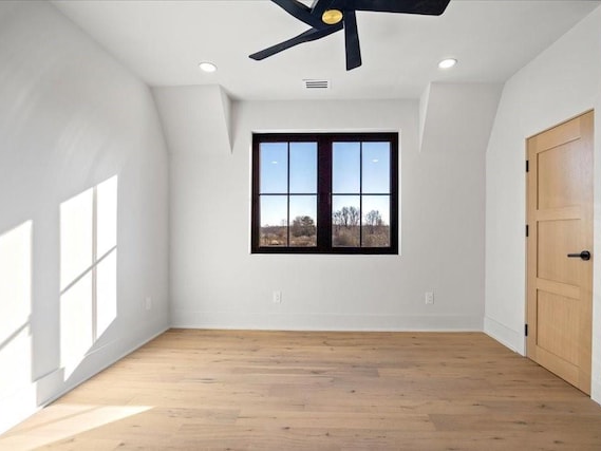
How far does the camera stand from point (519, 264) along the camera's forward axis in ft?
9.56

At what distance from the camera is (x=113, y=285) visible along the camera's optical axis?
2799mm

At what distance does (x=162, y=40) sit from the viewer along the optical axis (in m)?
2.52

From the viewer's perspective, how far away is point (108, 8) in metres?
2.18

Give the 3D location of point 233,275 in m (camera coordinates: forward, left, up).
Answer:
(3.69, 0.74, -0.56)

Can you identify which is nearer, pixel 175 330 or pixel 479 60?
pixel 479 60

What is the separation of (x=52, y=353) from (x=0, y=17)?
6.50ft

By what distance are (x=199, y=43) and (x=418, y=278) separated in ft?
9.99

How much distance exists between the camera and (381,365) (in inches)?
104

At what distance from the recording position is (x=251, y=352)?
117 inches

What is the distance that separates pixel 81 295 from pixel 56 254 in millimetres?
399

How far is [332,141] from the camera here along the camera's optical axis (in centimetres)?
373

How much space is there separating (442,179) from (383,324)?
1.72 m

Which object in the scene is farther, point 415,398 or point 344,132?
point 344,132

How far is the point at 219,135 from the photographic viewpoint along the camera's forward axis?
142 inches

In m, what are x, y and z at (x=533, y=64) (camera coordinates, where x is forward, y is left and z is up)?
(2.71, -1.98, 1.36)

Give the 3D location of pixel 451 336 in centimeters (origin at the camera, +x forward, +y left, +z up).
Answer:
(334, -157, -115)

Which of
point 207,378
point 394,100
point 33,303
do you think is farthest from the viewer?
point 394,100

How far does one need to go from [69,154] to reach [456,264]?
364 cm

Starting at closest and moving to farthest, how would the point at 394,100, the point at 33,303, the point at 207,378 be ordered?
the point at 33,303 < the point at 207,378 < the point at 394,100

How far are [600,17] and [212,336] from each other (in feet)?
13.2

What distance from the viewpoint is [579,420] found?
1.86m

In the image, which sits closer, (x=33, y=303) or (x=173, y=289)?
(x=33, y=303)
